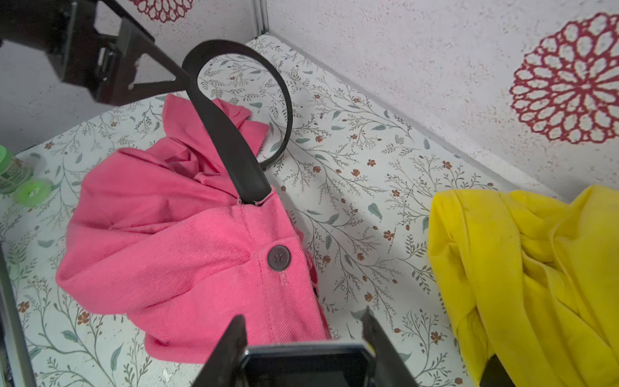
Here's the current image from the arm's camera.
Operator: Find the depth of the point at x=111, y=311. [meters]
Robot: 0.274 meters
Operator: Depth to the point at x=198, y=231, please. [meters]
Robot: 0.278 meters
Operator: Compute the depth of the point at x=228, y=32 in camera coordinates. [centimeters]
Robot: 72.6 centimeters
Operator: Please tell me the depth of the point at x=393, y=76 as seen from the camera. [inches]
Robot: 21.9 inches
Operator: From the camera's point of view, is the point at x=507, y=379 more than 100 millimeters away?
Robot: yes
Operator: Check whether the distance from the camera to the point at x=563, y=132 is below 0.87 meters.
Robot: yes
